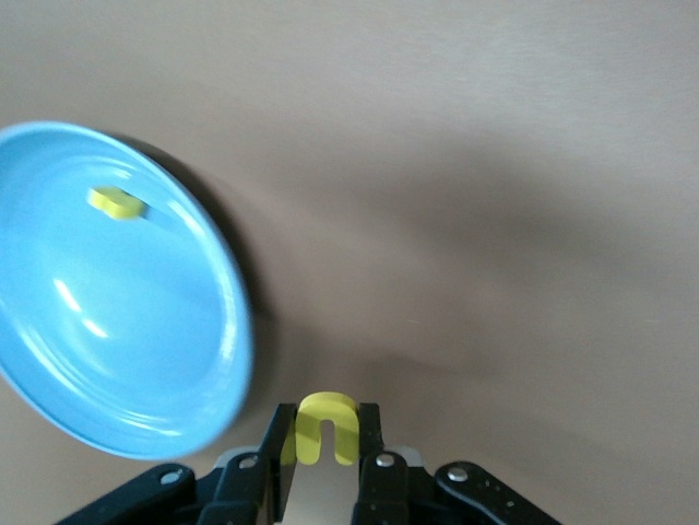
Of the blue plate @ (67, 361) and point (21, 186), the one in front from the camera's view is point (21, 186).
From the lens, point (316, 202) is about 8 inches away.
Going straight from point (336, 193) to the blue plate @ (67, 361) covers 9 inches.
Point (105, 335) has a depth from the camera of 11 inches.
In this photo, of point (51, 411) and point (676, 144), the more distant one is point (51, 411).
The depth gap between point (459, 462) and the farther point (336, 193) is 4 inches.
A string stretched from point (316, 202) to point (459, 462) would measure 5 inches.
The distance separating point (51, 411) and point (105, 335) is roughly 3 inches.
